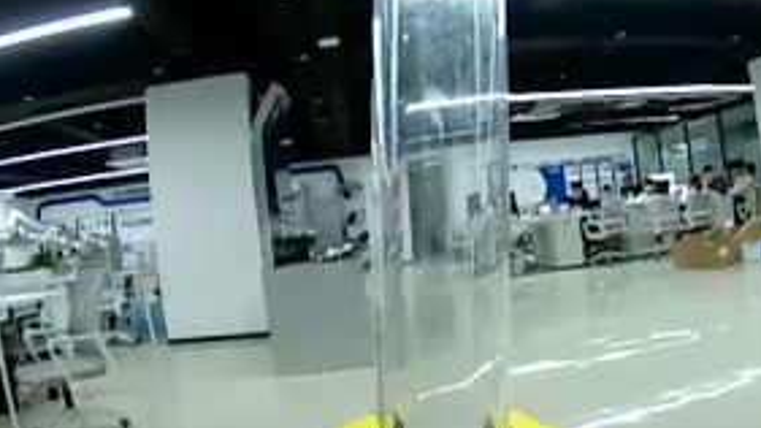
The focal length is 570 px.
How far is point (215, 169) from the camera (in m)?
4.732
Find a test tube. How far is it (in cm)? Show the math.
Position in the image: (437, 201)
Opposite edges: (377, 335), (507, 335)
Span in pixels = 507 - 377 = 130 px
Real span ~ 2.3 cm
Depth = focal length * real span / span in pixels = 570 * 2.3 / 130 = 10.1 cm
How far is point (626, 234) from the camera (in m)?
5.777
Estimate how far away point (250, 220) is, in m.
4.762
